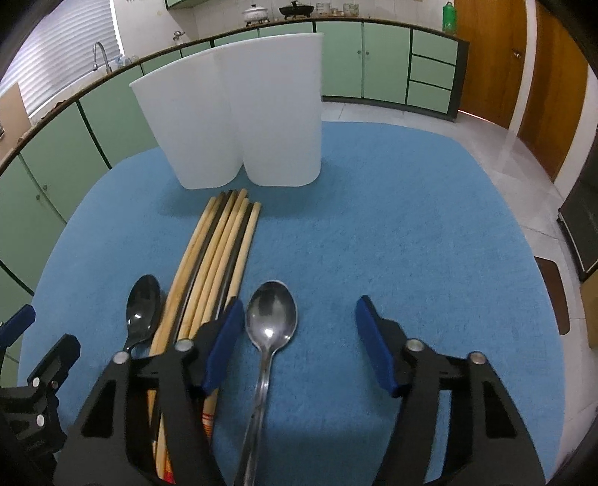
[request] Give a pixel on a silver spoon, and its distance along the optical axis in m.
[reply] 273,318, 0.113 metres
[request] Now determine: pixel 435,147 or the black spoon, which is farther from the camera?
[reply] Pixel 435,147
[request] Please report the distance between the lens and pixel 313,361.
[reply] 0.108 metres
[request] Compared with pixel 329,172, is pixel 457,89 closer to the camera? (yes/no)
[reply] No
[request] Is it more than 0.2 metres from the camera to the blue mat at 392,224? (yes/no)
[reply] No
